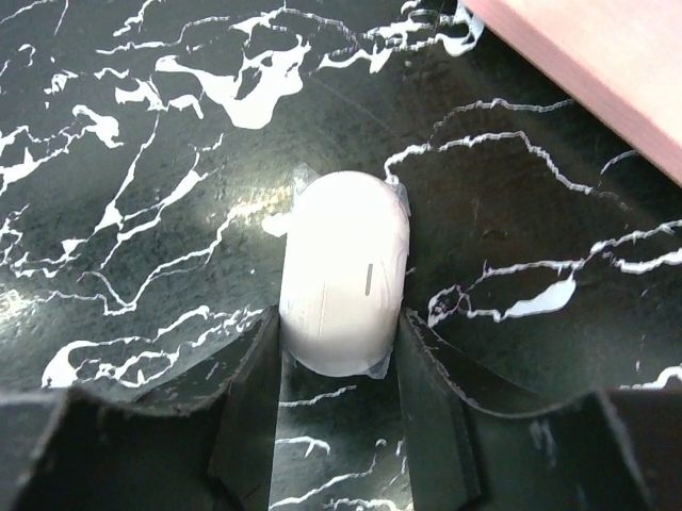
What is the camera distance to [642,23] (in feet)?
0.389

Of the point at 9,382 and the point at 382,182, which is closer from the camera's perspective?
the point at 382,182

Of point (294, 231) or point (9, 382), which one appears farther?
point (9, 382)

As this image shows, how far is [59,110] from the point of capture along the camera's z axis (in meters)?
0.161

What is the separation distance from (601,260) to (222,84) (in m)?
0.153

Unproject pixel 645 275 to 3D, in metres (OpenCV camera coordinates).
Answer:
(0.106, 0.005, 0.146)

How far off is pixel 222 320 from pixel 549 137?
0.450ft

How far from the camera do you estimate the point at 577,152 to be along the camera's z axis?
0.483 feet

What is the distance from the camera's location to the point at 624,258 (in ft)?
0.481

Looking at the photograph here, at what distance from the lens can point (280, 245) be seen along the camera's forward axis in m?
0.156

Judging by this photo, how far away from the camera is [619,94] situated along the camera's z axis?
121mm

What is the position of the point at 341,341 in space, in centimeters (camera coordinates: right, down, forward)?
(-0.1, 2.5, 13.1)

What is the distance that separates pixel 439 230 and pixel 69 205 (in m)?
0.143

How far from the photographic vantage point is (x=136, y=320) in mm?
160

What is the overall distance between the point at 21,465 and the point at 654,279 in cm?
17.7

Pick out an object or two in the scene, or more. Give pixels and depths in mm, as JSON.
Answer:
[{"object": "case", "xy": [348, 256], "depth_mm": 131}]

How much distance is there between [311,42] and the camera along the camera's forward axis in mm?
153
